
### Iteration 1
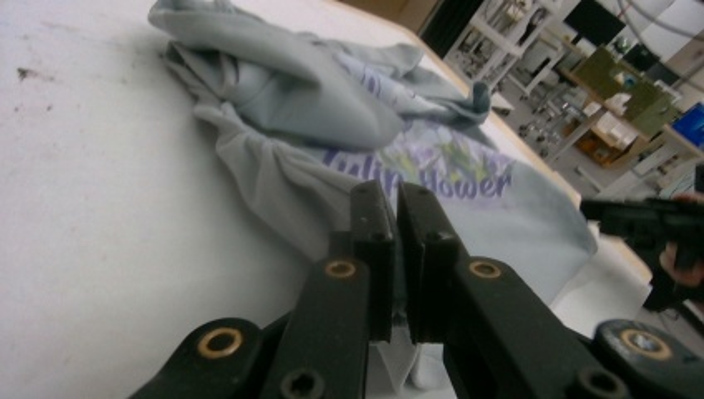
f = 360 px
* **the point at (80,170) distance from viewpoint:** 150 millimeters

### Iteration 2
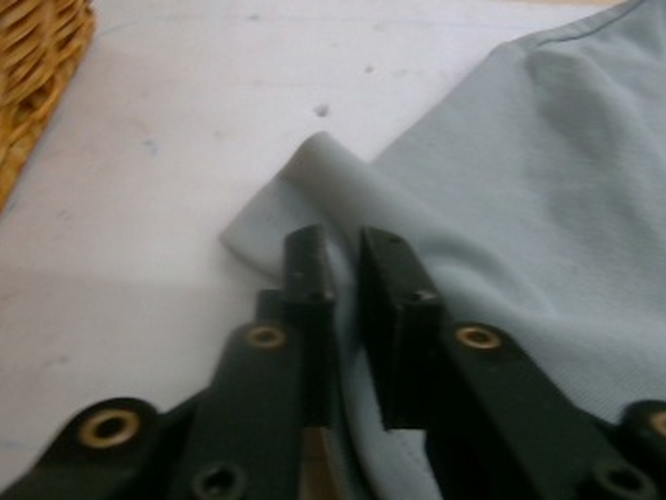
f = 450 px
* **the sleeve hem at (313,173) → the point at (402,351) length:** 62 millimeters

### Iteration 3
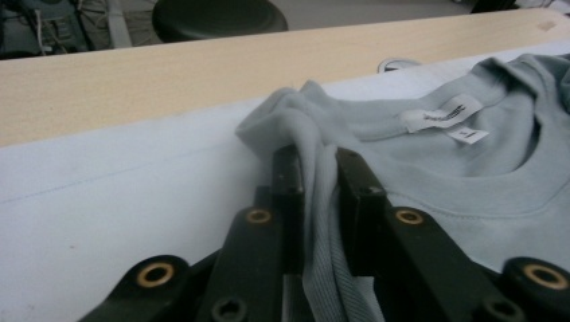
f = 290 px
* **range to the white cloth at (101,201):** 103 millimeters
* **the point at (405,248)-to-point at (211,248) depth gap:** 40 millimeters

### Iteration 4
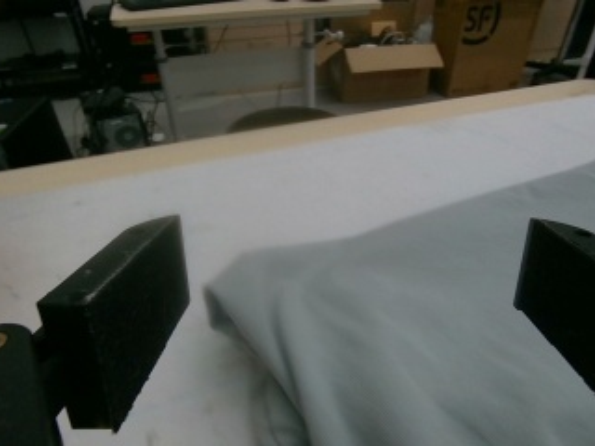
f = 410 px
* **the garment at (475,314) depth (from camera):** 169 millimeters
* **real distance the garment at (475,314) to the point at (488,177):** 167 millimeters
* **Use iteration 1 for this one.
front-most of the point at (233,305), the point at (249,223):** the point at (233,305)
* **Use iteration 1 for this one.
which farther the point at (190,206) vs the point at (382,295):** the point at (190,206)
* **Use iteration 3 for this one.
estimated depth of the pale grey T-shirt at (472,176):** 121 millimeters
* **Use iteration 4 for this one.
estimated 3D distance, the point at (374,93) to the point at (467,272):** 2198 millimeters
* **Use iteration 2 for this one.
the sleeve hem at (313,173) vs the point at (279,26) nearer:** the sleeve hem at (313,173)
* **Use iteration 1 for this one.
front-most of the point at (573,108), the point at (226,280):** the point at (226,280)
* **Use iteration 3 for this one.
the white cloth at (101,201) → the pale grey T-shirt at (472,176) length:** 145 millimeters
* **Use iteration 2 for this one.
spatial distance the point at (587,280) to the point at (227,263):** 85 millimeters
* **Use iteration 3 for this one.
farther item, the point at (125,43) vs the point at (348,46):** the point at (125,43)
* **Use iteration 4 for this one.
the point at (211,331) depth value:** 192 millimeters
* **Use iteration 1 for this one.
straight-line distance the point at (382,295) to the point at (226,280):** 90 millimeters
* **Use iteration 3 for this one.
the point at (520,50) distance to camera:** 249 millimeters
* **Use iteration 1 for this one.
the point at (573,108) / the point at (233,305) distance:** 4347 millimeters
